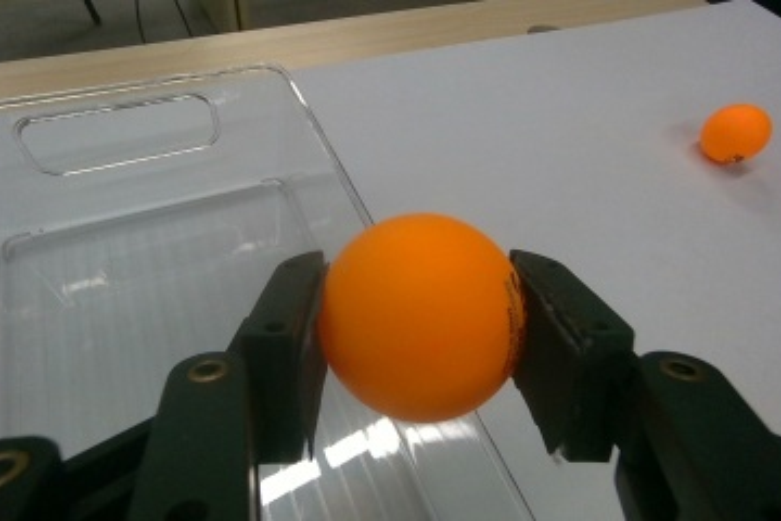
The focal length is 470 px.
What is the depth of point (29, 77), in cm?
35.6
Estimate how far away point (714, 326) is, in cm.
25.7
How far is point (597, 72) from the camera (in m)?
0.399
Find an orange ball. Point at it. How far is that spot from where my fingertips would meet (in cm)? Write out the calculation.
Where the fingertips would meet: pixel (411, 292), depth ≈ 11.4 cm
Orange ball: pixel (736, 131), depth ≈ 31.9 cm
Forward = object depth − fingertip depth = 31.9 − 11.4 = 20.5 cm
Right of the fingertips ≈ 24.0 cm
Down from the fingertips ≈ -9.6 cm
Distance = √(forward² + right² + down²) = √(20.5² + 24.0² + (-9.6)²) = 33.0 cm
